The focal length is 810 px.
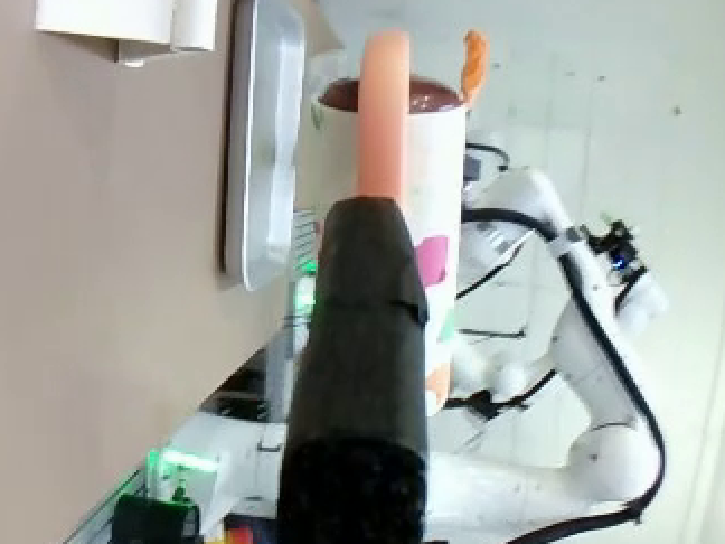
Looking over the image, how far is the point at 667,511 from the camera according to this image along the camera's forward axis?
12.942ft

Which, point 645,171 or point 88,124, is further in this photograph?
point 645,171

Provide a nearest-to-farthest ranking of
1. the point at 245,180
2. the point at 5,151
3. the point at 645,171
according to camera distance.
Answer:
the point at 5,151, the point at 245,180, the point at 645,171

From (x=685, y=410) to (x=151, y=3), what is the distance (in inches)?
154.77

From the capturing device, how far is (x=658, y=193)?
3.81 meters

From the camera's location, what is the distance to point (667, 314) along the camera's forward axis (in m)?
3.85

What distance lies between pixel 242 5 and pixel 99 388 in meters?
0.47

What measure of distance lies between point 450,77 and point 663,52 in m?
1.07

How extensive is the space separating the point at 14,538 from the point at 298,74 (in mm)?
833

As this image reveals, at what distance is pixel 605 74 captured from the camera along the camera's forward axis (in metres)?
3.81

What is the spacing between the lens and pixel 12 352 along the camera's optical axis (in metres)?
0.44

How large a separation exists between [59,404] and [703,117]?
3.83 metres

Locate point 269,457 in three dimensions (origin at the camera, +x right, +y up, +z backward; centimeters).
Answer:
(-13.0, -26.3, -112.7)

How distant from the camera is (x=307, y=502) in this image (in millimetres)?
102

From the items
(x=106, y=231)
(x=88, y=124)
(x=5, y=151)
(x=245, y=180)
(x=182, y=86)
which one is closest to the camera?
(x=5, y=151)

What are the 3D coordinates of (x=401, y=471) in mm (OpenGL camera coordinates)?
(5, -25, -101)

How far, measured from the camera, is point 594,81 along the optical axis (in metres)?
3.83

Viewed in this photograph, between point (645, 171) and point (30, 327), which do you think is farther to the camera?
point (645, 171)

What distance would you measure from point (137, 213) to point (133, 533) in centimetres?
55.8

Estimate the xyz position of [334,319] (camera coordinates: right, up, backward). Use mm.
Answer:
(-4, -7, -126)

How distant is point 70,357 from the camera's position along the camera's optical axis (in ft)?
1.70

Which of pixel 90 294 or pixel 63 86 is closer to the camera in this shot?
pixel 63 86

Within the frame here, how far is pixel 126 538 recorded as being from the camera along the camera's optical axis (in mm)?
1003
